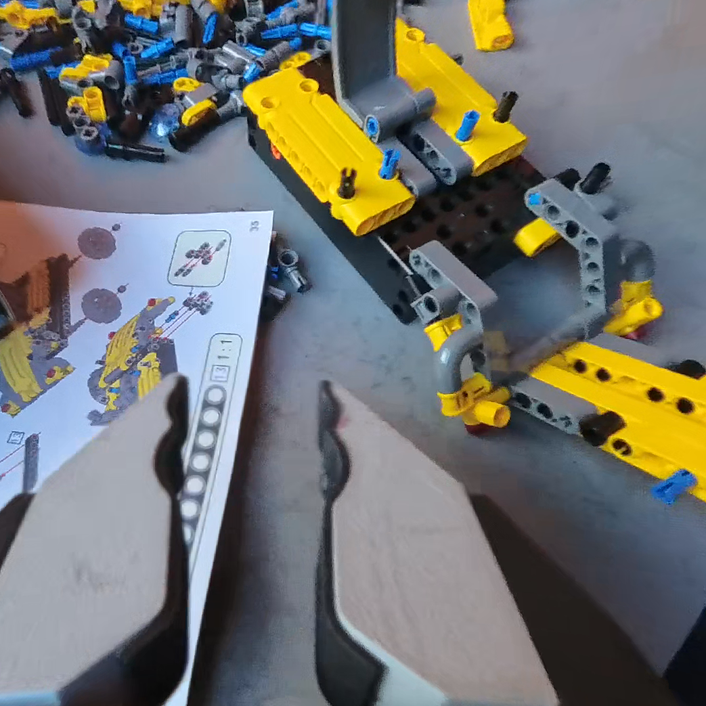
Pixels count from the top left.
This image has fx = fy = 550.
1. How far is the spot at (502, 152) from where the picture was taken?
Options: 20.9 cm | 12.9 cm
20.9 cm
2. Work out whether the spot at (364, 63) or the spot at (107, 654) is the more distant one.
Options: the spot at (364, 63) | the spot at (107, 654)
the spot at (364, 63)
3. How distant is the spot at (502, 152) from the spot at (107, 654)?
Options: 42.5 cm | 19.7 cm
19.7 cm
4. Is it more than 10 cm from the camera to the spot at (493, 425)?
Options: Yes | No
Yes
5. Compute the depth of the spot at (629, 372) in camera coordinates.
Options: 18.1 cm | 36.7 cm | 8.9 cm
18.1 cm
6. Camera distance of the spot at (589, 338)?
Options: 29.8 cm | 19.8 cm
19.8 cm
